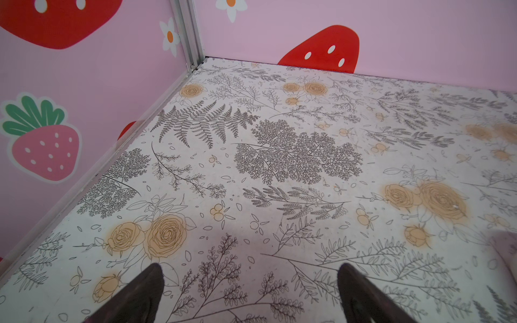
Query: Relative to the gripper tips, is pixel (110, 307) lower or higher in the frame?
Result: lower
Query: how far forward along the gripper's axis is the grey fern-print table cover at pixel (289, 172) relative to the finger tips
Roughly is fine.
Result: 5in
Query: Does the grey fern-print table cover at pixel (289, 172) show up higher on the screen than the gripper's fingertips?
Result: yes
